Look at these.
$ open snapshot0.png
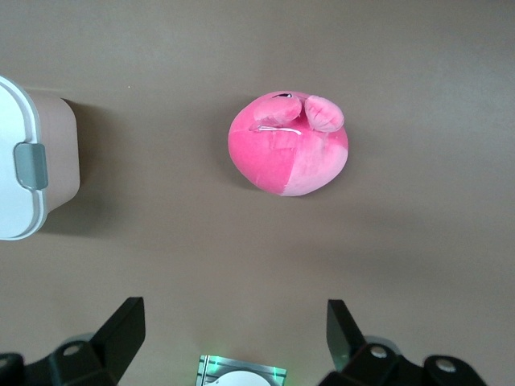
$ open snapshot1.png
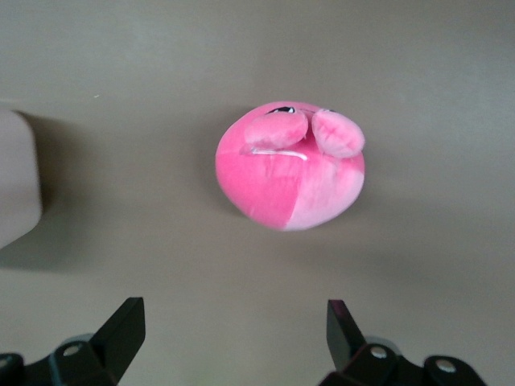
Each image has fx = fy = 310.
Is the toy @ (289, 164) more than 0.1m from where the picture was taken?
Yep
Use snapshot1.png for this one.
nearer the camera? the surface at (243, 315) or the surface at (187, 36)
The surface at (187, 36)
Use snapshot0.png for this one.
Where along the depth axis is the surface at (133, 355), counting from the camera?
Roughly 0.138m
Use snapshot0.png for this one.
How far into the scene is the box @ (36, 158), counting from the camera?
Roughly 0.432m
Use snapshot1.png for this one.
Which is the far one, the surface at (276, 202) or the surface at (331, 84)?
The surface at (331, 84)
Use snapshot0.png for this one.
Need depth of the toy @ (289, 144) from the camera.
Roughly 0.435m
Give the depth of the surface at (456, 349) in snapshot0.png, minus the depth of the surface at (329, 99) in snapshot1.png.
0.225m
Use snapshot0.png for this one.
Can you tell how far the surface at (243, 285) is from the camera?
Roughly 0.638m
